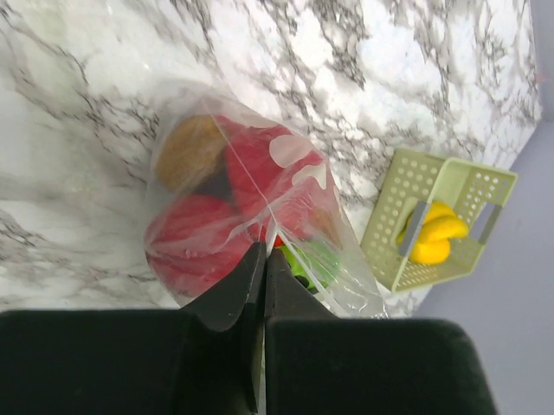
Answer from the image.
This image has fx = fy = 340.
How far does the camera sit from the surface at (413, 184) in inches?
18.2
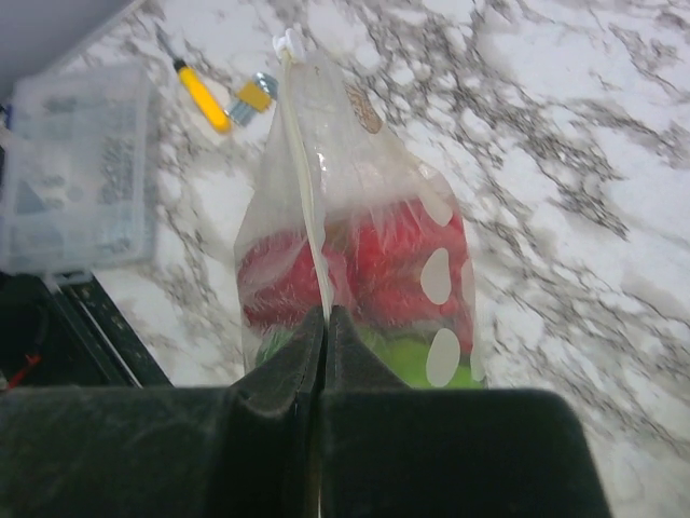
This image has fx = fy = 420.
How far does the camera sit from the surface at (491, 68) in inches?
16.3
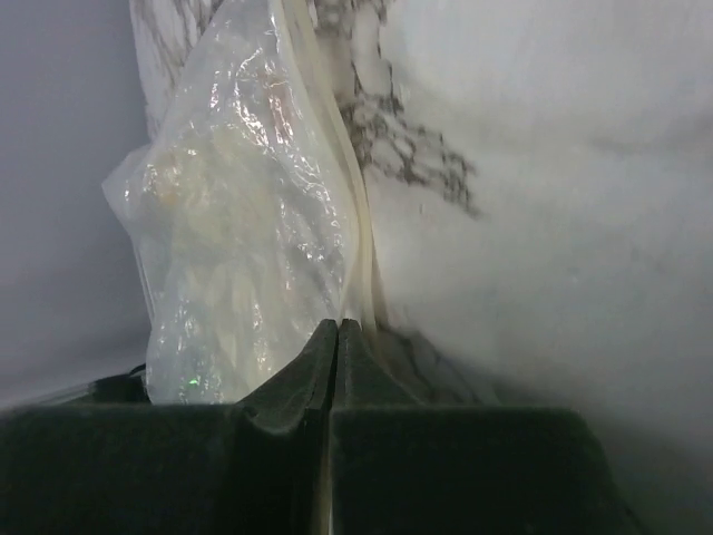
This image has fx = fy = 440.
How far does the camera sit from the surface at (65, 272) in inches?
26.9
